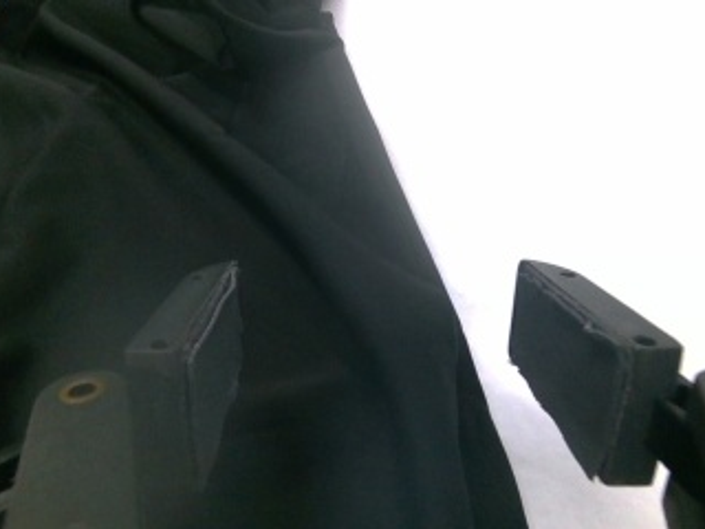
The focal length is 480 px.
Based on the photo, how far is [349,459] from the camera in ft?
0.45

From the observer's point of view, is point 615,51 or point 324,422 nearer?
point 324,422

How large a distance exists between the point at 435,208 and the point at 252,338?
0.08 metres

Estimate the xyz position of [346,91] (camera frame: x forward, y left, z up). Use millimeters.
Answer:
(206, 3, 75)

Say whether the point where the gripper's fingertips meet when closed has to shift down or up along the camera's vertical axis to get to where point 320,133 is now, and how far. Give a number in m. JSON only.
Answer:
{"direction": "up", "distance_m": 0.061}

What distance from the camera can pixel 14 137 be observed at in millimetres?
212

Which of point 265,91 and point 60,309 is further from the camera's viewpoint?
point 265,91

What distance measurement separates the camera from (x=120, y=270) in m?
0.18

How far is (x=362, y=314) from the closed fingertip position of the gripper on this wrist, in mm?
49

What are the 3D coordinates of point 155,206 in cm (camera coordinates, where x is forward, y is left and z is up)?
(19.1, 8.0, 2.4)

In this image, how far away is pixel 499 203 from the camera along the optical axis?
0.17 m

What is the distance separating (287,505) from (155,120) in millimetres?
169

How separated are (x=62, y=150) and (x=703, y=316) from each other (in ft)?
0.81

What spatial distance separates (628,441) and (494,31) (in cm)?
19.9

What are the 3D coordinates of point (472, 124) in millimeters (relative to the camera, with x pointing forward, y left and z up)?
(193, -48, 56)

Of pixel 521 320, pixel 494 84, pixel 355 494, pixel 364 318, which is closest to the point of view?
pixel 521 320

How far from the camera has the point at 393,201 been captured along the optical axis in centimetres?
17.9

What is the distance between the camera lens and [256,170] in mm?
189

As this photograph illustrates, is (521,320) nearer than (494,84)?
Yes

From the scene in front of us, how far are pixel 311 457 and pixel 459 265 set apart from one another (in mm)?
78

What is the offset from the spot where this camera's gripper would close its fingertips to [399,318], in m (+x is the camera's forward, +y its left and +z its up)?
(0.044, -0.011, -0.011)

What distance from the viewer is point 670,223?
16.4cm

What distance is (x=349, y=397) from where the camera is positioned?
0.487 ft

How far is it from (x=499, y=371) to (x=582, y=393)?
6.8cm

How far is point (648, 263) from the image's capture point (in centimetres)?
15.8

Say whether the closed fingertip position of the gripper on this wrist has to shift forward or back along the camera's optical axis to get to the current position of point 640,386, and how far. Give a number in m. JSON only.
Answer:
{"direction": "back", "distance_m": 0.046}

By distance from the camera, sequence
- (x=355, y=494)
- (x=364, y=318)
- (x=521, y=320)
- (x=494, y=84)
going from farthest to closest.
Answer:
(x=494, y=84), (x=364, y=318), (x=355, y=494), (x=521, y=320)
